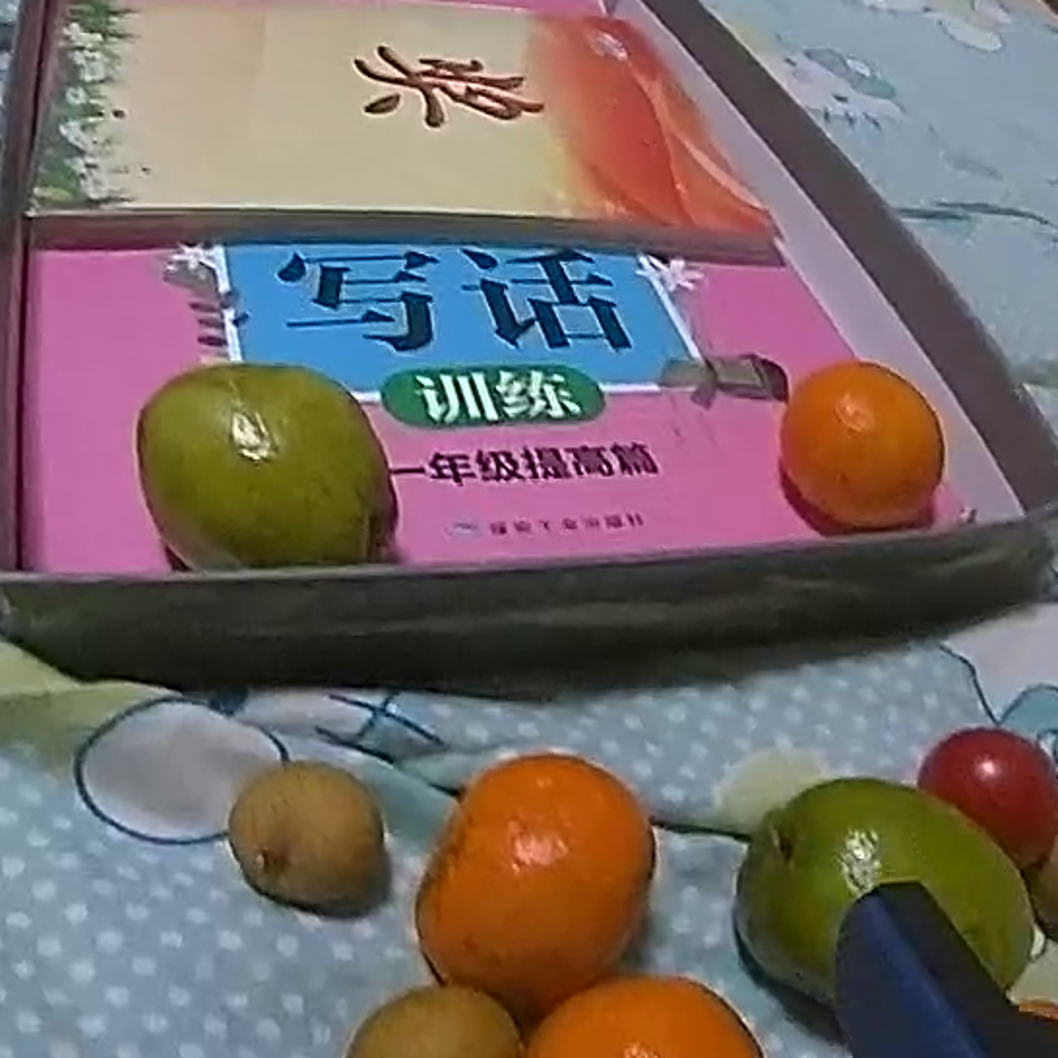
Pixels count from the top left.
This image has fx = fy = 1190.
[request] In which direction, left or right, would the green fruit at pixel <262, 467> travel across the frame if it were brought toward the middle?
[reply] right
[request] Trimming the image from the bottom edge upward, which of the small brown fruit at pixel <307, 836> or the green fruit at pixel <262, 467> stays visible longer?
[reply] the green fruit
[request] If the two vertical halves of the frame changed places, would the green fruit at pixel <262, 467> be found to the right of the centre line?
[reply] yes
